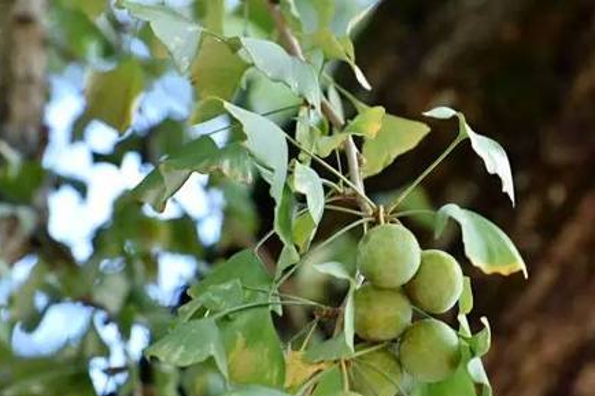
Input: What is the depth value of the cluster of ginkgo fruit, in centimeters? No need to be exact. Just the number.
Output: 76
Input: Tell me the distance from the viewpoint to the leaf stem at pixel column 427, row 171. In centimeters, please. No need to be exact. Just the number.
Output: 81
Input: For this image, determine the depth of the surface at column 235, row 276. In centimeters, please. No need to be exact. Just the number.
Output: 80
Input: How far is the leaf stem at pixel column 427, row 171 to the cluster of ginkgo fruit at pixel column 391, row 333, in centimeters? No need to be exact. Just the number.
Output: 8
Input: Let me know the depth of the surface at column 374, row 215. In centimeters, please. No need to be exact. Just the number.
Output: 79
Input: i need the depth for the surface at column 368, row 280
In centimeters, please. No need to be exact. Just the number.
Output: 76
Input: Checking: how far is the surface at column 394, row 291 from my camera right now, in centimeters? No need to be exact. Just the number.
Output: 76
